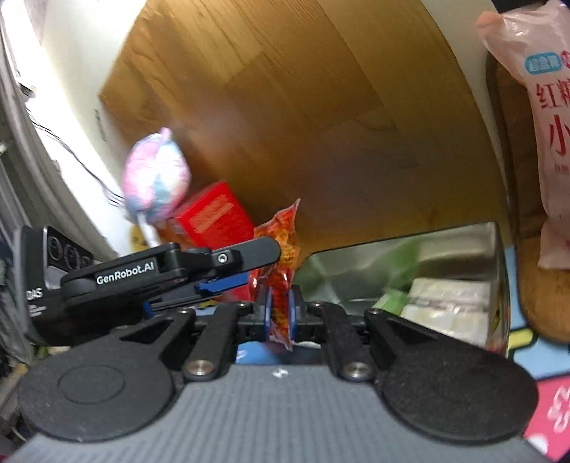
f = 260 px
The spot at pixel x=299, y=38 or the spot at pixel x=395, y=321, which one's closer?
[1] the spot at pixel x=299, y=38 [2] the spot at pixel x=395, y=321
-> 2
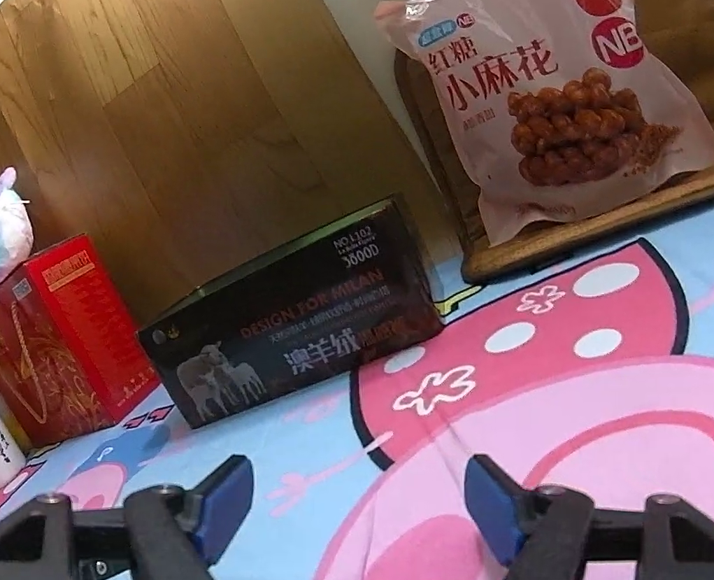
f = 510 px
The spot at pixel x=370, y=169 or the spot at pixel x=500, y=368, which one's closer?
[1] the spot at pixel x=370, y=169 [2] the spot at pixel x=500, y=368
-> 2
